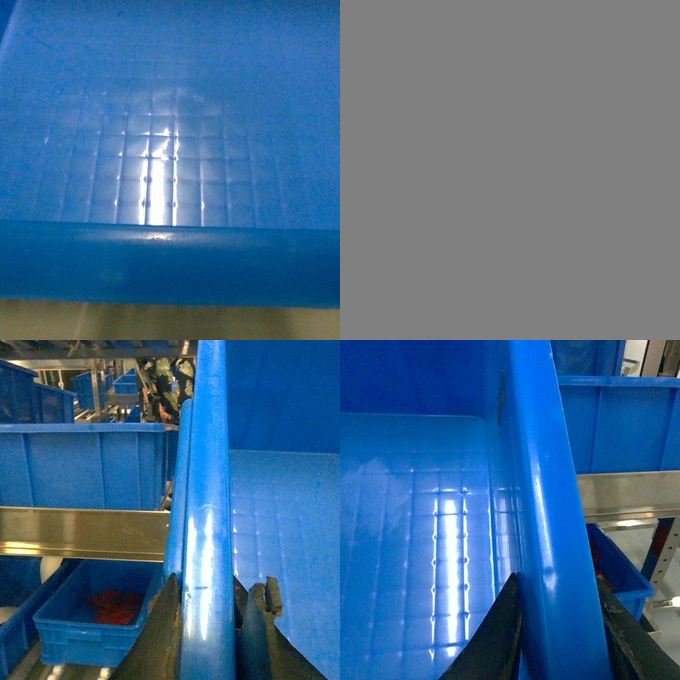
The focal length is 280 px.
**What's the z-distance of the steel shelf seen at (654, 491) from the camera (cm)? No need to be exact.**
50

**Tell me the distance from the viewpoint to pixel (438, 464). Measure in cm. No need to be exact.**
26

**Estimate the distance between the camera and pixel (416, 411). Measure in cm. No need to be exact.**
27

